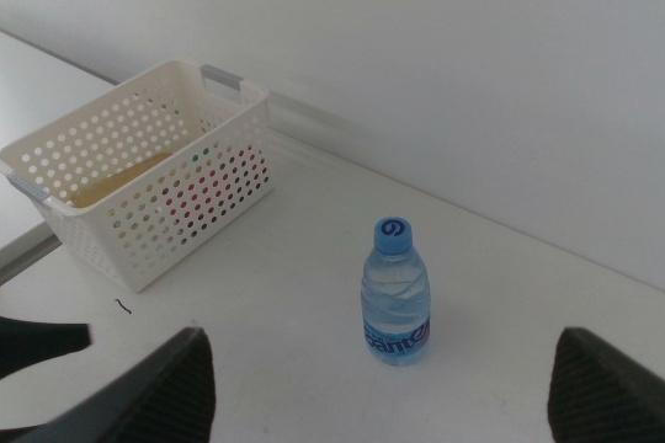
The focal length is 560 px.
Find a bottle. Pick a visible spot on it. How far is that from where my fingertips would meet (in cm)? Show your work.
Where the fingertips would meet: at (378, 374), depth: about 11.9 cm
Bottle: at (394, 284), depth: about 46.0 cm
Ahead = object depth - fingertip depth = 46.0 - 11.9 = 34.1 cm
Right of the fingertips: about 3.4 cm
Down from the fingertips: about 1.8 cm
Total distance = sqrt(ahead^2 + right^2 + down^2) = sqrt(34.1^2 + 3.4^2 + 1.8^2) = 34.3 cm
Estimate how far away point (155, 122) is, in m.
0.744
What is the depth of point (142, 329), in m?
0.589
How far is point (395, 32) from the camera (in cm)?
59.7
